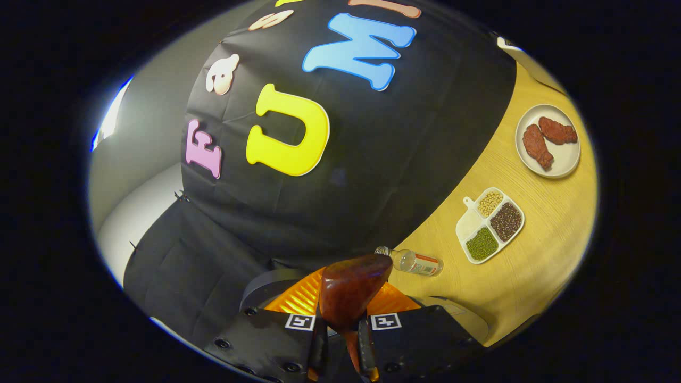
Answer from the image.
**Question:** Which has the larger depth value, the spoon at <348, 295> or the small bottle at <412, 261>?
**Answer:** The small bottle

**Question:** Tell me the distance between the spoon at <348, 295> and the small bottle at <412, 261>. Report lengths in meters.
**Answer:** 0.346 meters

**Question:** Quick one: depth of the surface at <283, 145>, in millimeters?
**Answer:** 517 millimeters

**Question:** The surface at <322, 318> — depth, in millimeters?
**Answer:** 66 millimeters

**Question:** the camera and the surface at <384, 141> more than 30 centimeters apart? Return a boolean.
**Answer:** True

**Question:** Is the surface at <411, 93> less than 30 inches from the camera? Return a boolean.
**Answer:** True

